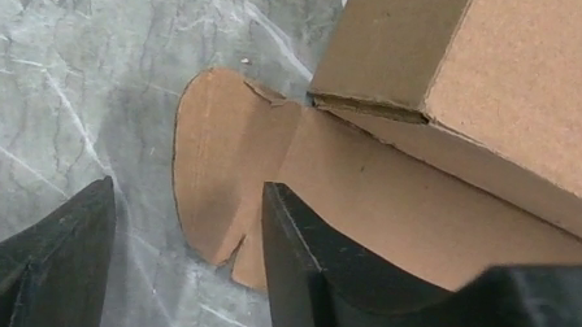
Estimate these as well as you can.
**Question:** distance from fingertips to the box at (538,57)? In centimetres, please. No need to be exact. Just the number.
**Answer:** 9

